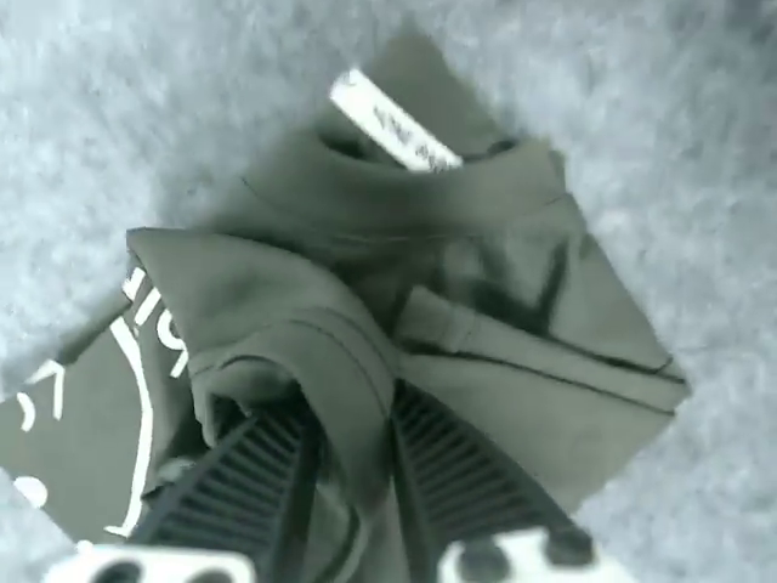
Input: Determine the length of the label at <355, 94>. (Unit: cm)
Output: 3.5
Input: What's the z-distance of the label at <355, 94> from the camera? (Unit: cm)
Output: 14.0
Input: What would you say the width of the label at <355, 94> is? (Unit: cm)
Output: 1.1
